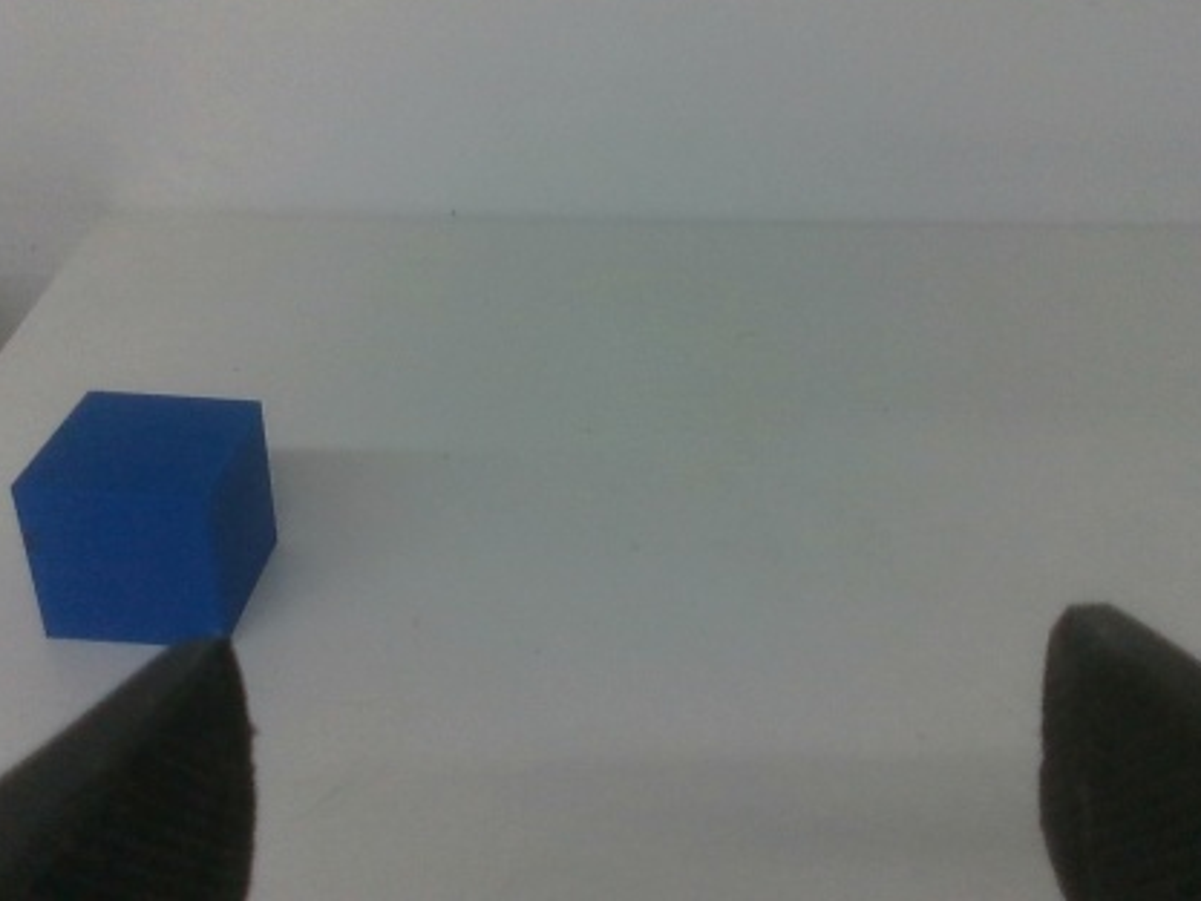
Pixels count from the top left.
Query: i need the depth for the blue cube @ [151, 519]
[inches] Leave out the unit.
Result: 13.5
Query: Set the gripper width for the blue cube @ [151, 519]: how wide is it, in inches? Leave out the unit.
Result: 2.8
